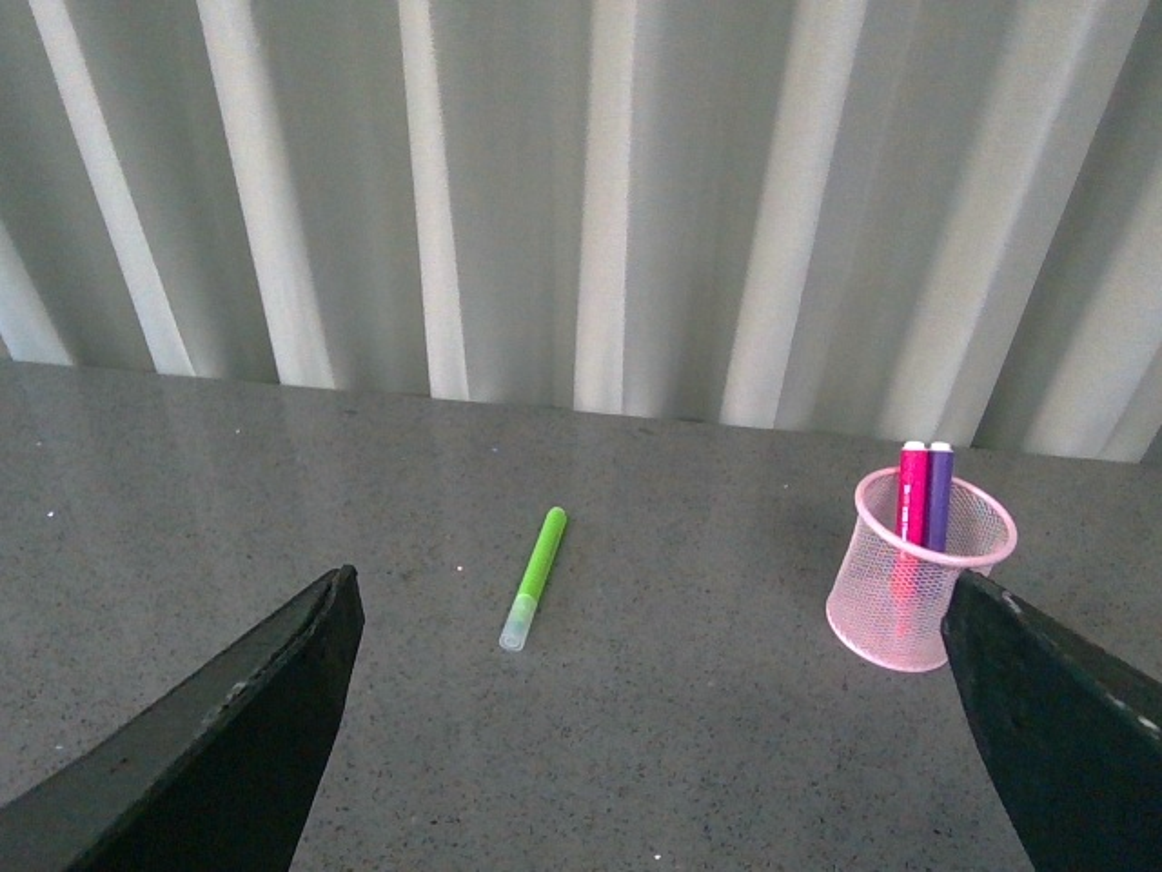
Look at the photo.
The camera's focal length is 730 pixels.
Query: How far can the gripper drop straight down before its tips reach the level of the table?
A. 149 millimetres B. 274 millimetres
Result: B
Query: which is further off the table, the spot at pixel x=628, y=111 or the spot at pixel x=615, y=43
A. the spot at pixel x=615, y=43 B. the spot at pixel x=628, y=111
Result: A
